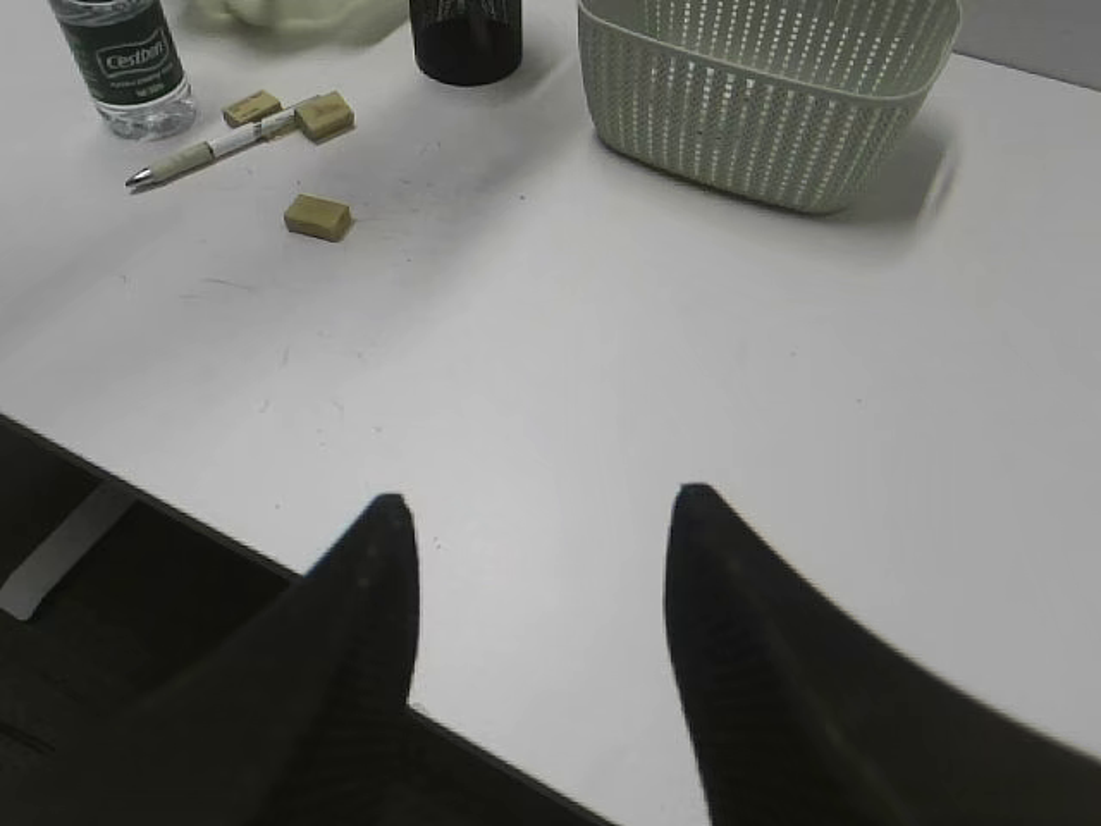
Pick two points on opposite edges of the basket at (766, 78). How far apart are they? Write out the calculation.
Real span ≈ 19.1 cm
Opposite edges: (589, 107), (921, 107)
Apparent span = 921 - 589 = 332 px
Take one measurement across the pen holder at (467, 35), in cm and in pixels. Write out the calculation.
Real span ≈ 7.6 cm
Opposite edges: (413, 43), (522, 43)
Apparent span = 522 - 413 = 109 px
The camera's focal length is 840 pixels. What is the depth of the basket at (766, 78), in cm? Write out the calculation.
Depth = focal length · real span / apparent span = 840 · 19.1 / 332 = 48.3 cm
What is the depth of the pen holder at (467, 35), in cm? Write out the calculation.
Depth = focal length · real span / apparent span = 840 · 7.6 / 109 = 58.6 cm
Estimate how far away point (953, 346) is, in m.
0.448
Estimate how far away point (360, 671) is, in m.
0.087
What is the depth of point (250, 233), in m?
0.501
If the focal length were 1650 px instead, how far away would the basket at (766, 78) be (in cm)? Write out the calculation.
Depth = focal length · real span / apparent span = 1650 · 19.1 / 332 = 94.9 cm
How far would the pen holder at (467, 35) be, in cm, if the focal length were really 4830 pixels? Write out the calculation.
Depth = focal length · real span / apparent span = 4830 · 7.6 / 109 = 336.8 cm
